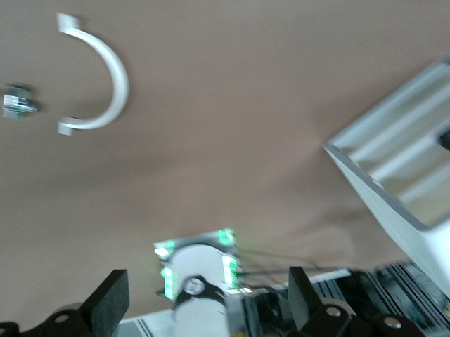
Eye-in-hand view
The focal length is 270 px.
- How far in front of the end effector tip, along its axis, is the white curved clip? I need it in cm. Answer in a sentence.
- The forward offset of the white curved clip from the gripper's fingertips along the approach axis is 26.8 centimetres.
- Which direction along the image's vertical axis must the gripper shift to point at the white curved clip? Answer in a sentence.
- In my own camera frame, to point at the white curved clip I have to go up.
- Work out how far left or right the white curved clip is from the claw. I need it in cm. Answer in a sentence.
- Lining my fingers up with the white curved clip takes a sideways move of 23.1 centimetres left.
